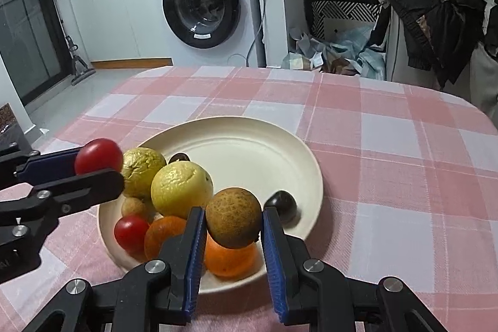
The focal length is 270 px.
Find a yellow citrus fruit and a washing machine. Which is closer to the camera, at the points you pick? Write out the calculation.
Yellow citrus fruit: pixel (181, 181), depth ≈ 19.3 cm
Washing machine: pixel (202, 11), depth ≈ 141.6 cm
Depths: 19.3 < 141.6
Answer: yellow citrus fruit
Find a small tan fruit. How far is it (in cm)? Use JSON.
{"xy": [136, 206], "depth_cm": 21.1}
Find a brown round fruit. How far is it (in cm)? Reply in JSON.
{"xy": [233, 217], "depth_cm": 10.9}
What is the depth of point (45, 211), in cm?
10.0
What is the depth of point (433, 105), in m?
0.302
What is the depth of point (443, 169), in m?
0.215
